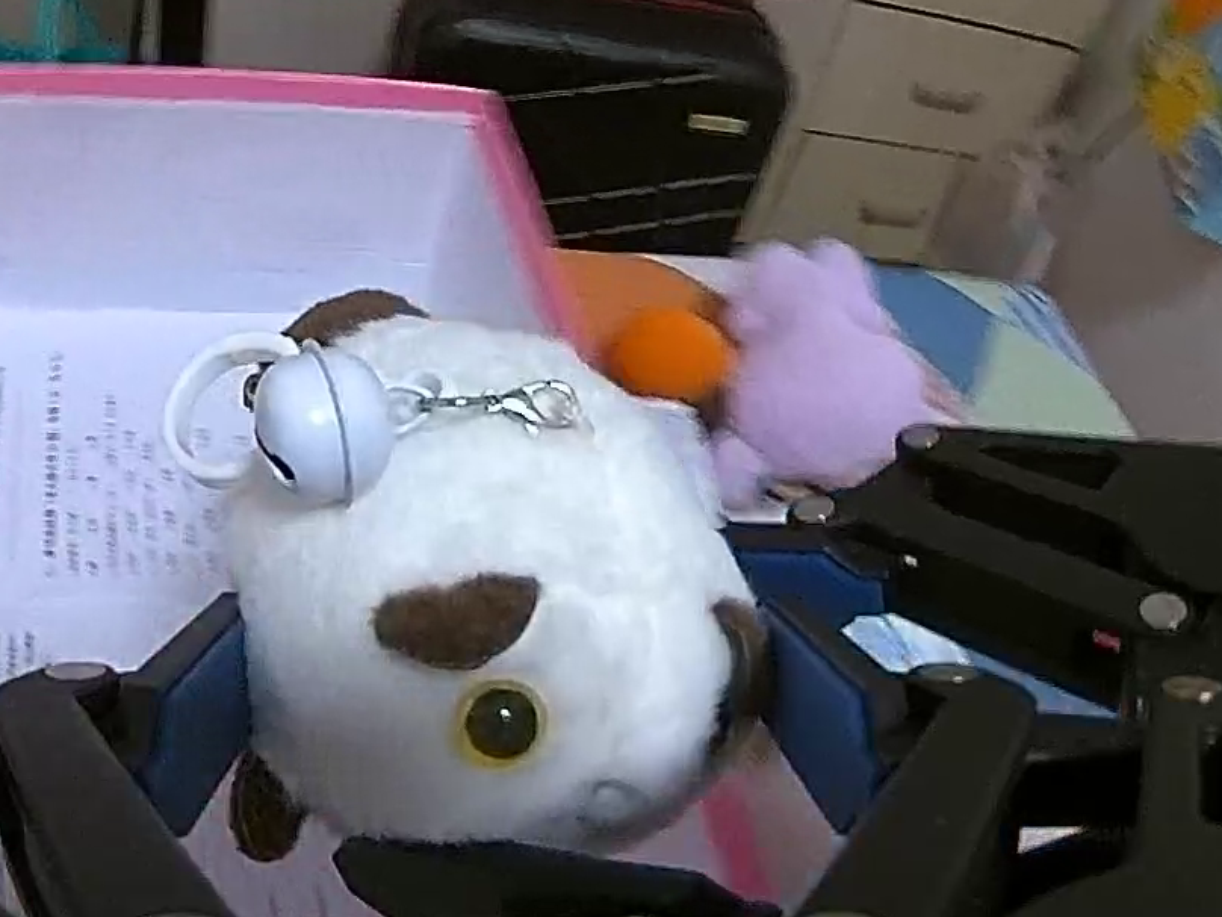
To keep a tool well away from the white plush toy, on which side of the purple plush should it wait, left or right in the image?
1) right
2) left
1)

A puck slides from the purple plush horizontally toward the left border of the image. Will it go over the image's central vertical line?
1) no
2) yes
2)

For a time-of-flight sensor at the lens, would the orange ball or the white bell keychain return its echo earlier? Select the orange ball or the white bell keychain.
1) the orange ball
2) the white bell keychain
2)

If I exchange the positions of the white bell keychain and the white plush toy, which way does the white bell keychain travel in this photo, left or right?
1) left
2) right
2)

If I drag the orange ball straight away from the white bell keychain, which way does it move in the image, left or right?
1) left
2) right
2)

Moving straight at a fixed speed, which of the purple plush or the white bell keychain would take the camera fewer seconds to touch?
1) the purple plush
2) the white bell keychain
2)

